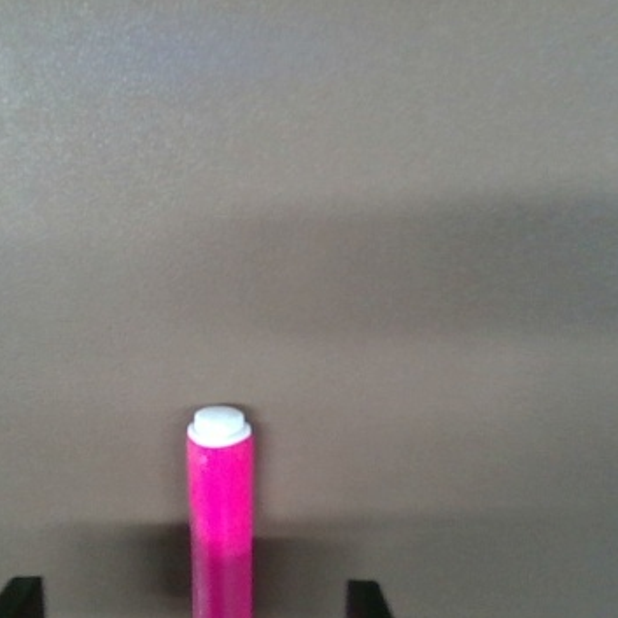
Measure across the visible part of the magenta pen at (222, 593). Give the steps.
True size ≈ 1.5 cm
Edge pixels: (193, 593), (252, 593)
Size in the image = 252 - 193 = 59 px
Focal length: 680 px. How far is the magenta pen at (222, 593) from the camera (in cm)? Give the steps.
Depth = focal length · true size / size in the image = 680 · 1.5 / 59 = 17.3 cm
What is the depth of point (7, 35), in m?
0.15
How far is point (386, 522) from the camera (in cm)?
17.5
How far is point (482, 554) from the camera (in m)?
0.17
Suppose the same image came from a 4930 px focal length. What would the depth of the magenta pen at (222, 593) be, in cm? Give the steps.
Depth = focal length · true size / size in the image = 4930 · 1.5 / 59 = 125.3 cm
